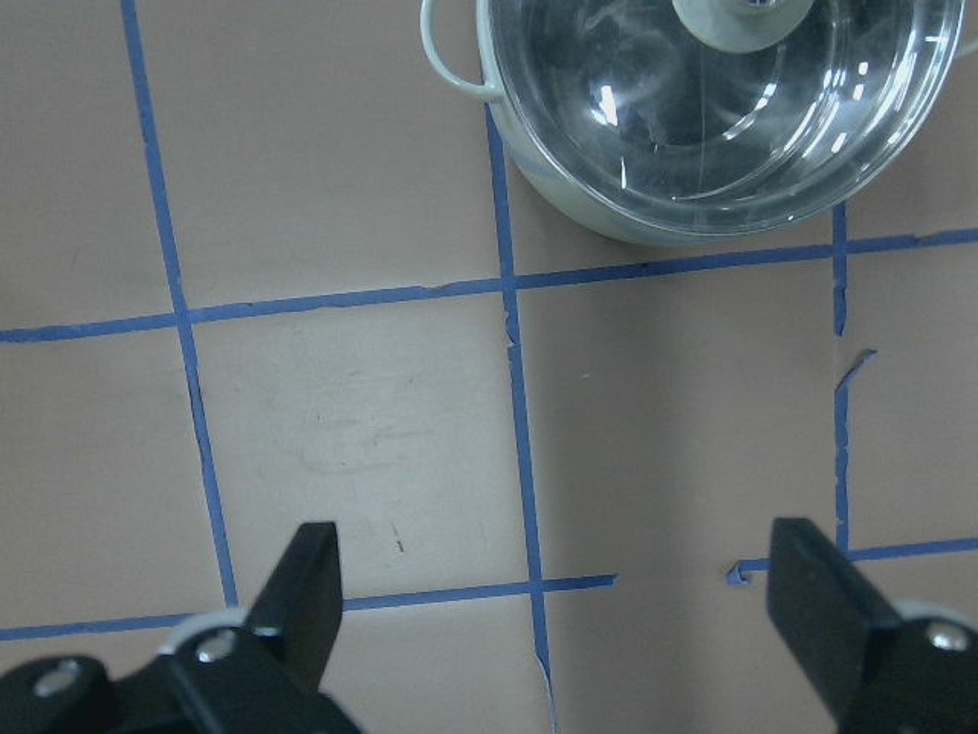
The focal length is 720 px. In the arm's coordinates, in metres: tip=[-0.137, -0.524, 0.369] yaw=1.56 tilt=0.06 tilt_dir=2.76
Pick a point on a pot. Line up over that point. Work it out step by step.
Pot: pixel (612, 216)
Going straight down, the gripper lands at: (518, 341)
Offset right in the image ≈ 0.050 m
Offset up in the image ≈ 0.083 m
Image right, in the arm's axes = (cos(yaw), sin(yaw)) = (cos(1.56), sin(1.56)) = (0.011, 1.000)
Image up, in the arm's axes = (-sin(yaw), cos(yaw)) = (-1.000, 0.011)
Move = offset right * image right + offset up * image up = 0.050 * (0.011, 1.000) + 0.083 * (-1.000, 0.011) = (-0.082, 0.051) m
Goal = tip + move = (-0.137, -0.524) + (-0.082, 0.051) = (-0.219, -0.473) m
Length of the move = sqrt((-0.082)^2 + 0.051^2) = 0.097 m
Lined up before the move (within 0.02 m)? 0.097 >= 0.02, so no
